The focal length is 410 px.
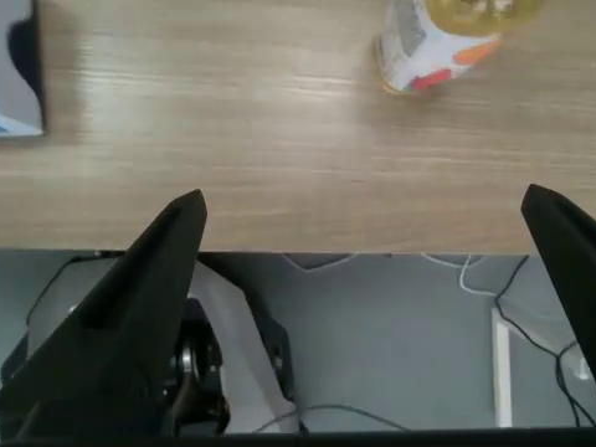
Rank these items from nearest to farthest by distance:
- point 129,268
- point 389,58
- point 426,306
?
point 129,268 < point 389,58 < point 426,306

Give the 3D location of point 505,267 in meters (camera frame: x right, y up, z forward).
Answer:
(0.575, -0.122, 1.068)

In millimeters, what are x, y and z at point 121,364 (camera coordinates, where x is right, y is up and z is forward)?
(-31, -25, 74)

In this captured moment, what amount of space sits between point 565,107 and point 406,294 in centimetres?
79.0

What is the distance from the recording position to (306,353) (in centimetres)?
106.9

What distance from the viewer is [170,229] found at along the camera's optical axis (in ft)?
0.34

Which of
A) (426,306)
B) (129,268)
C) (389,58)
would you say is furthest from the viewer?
(426,306)

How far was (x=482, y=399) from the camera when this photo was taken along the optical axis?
1.06m

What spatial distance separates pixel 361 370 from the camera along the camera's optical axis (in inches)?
42.06

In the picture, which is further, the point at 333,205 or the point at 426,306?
the point at 426,306

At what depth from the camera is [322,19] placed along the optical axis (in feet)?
1.07

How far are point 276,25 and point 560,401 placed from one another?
4.080ft

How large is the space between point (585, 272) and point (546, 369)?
1.22 meters

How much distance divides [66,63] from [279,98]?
6.51 inches

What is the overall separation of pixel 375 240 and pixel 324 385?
84.2 centimetres

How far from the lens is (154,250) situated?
97mm

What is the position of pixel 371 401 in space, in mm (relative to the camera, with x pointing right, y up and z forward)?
(200, -479, 1069)

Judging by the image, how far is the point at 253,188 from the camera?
33.0 centimetres

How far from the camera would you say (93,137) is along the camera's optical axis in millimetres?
325

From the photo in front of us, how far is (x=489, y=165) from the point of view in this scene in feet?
1.11

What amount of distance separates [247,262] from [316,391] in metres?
0.39

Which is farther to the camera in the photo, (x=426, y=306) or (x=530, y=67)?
(x=426, y=306)
